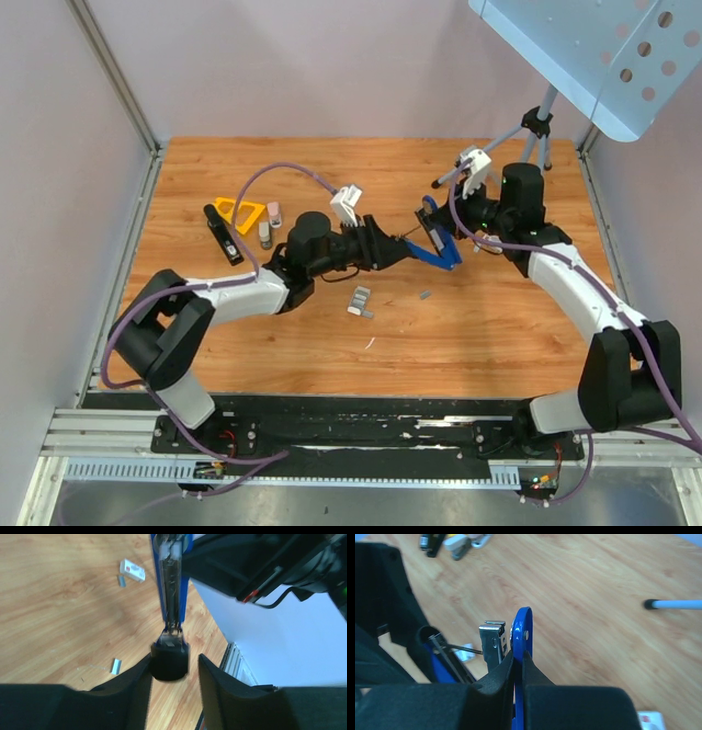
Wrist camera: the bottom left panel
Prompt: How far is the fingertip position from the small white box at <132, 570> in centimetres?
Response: 29.7

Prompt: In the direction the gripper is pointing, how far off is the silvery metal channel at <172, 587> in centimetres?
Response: 1.6

